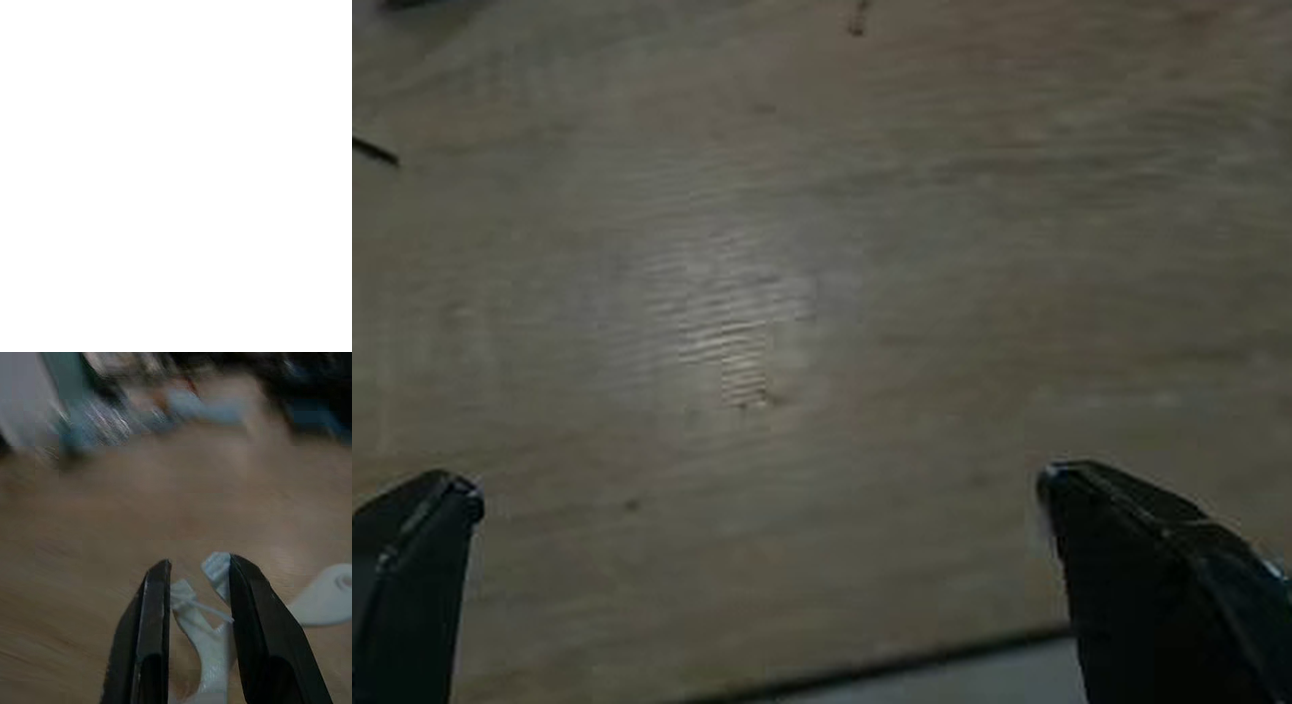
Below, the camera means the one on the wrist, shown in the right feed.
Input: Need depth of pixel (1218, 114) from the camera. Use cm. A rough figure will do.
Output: 31 centimeters
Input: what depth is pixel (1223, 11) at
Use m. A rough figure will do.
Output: 0.35 meters
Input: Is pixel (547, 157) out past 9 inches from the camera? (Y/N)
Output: Y
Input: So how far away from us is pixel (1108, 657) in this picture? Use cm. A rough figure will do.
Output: 10 centimeters
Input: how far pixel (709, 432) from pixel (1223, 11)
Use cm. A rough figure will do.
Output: 21 centimeters
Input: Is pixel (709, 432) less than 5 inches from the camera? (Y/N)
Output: N
